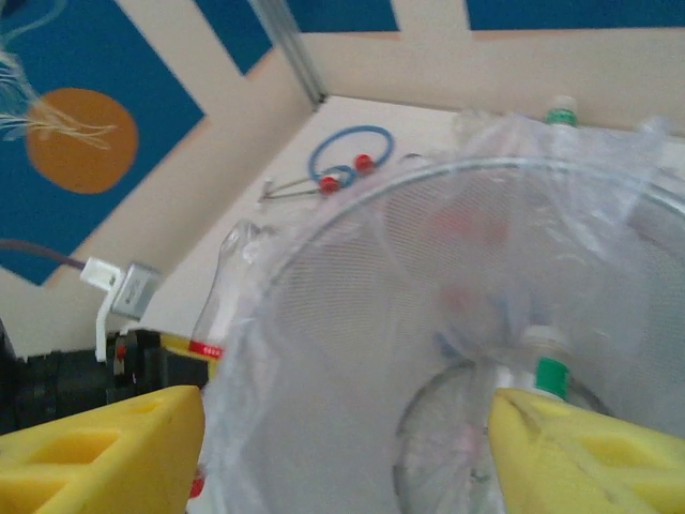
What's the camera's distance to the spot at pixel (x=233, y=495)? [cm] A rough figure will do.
20 centimetres
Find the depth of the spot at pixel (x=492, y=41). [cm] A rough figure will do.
60 centimetres
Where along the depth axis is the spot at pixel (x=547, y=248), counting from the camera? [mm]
266 millimetres
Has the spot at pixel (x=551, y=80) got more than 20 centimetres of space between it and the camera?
yes
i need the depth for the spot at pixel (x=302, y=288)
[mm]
277 millimetres
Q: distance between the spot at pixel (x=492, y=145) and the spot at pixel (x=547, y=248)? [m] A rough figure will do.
0.07 metres
